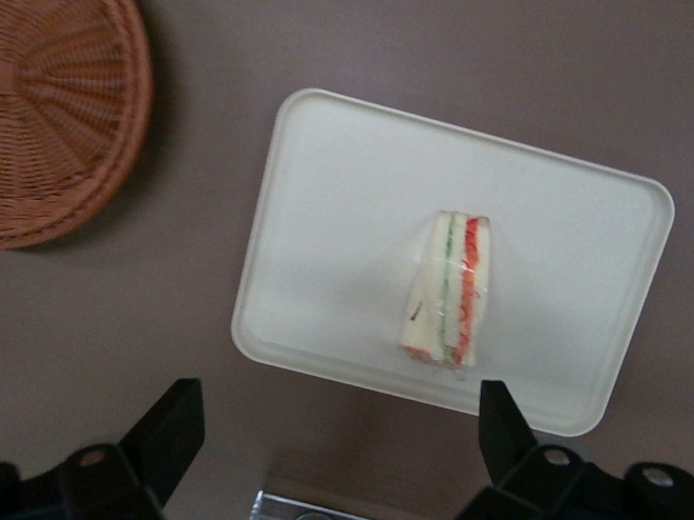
**In the wrist camera image, does the tray seen at [361, 175] need to be moved right or left to be at the basket seen at [68, 44]?**
Left

**vertically in the picture, does the basket seen at [68, 44] go down or up to reach the tray seen at [361, 175]?**
Down

**Do you think the tray seen at [361, 175] is narrow enough for the gripper fingers if they open to 12 centimeters? (yes/no)**
No

